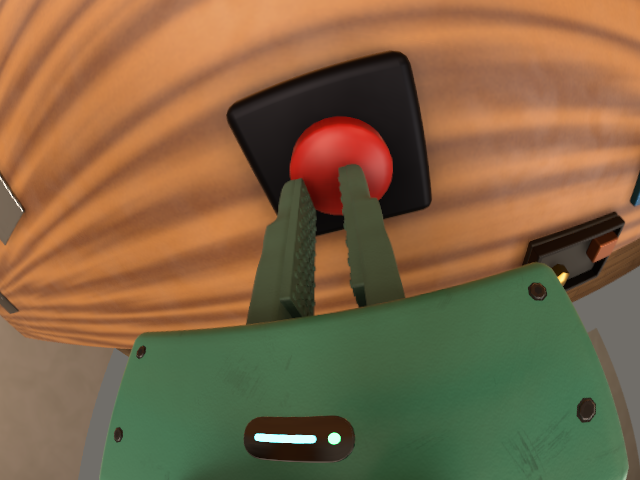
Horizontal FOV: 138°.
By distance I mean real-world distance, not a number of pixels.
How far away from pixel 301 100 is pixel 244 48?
0.047 m

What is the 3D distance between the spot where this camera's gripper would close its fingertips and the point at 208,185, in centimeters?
8.4

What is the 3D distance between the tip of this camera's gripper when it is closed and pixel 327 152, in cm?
2.6

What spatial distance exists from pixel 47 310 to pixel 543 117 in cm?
83.2

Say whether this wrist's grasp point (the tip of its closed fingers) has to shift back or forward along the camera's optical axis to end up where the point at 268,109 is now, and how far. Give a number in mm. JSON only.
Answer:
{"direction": "back", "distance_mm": 24}

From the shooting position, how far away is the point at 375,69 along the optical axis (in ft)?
0.340

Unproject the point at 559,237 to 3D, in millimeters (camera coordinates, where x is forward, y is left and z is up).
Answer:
(187, -237, 2)

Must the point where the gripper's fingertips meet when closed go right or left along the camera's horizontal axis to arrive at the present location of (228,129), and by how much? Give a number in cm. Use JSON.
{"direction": "left", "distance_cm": 5.8}

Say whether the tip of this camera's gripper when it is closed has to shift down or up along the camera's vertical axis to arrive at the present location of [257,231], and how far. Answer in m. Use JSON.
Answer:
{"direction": "down", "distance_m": 0.029}

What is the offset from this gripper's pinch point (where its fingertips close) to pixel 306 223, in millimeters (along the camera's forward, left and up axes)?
(-29, 9, -28)

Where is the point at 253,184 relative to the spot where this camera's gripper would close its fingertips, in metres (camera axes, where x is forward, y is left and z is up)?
(0.027, 0.047, 0.002)

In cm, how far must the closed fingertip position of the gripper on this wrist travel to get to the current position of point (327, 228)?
3.8

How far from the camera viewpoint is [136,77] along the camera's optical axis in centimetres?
11.3

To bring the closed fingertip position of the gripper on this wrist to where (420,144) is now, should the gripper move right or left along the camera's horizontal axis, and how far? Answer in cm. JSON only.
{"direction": "right", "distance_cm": 5.1}

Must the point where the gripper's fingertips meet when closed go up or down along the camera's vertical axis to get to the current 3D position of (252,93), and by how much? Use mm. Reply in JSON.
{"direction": "up", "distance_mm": 46}

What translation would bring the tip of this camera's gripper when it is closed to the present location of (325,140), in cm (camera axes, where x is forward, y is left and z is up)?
(-2.9, 0.1, 0.9)

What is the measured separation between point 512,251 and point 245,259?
0.818ft

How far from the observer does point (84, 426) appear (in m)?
1.359

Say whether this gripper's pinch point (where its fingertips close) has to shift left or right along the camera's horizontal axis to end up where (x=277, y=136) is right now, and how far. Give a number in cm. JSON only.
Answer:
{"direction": "left", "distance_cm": 2.5}

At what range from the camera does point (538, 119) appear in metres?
0.125
